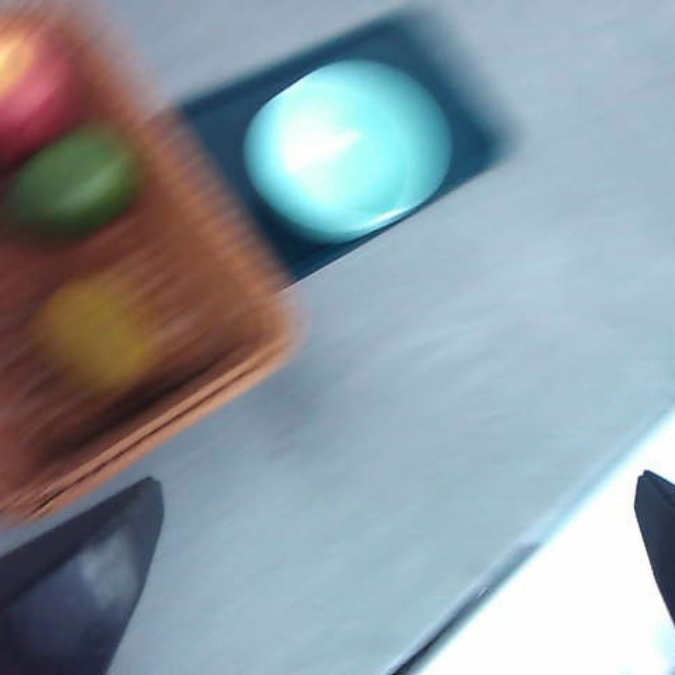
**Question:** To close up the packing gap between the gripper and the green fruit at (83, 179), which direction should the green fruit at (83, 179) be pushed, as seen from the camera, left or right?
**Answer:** right

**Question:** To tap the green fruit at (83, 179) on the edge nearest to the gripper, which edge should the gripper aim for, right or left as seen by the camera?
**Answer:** right

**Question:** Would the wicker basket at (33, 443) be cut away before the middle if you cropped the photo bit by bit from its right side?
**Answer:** no

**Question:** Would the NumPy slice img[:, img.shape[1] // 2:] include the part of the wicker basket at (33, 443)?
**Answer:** no

